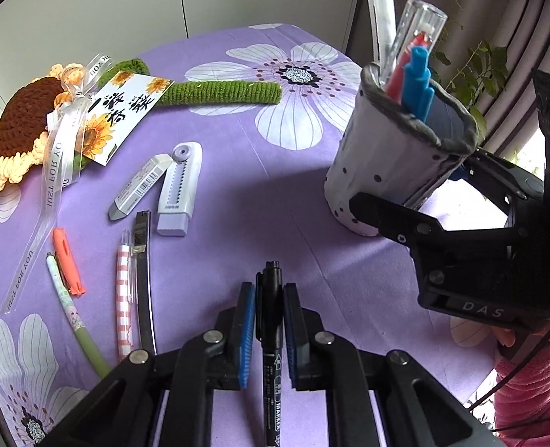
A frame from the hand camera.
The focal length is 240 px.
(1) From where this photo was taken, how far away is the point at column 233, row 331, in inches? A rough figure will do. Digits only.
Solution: 3
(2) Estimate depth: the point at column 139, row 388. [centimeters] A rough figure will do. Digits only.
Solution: 5
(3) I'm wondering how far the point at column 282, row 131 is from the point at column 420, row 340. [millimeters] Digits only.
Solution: 204
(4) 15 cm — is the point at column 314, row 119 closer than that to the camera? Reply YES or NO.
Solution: NO
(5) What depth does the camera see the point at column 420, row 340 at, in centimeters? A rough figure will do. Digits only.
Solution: 13
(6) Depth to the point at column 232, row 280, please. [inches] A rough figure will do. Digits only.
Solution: 6
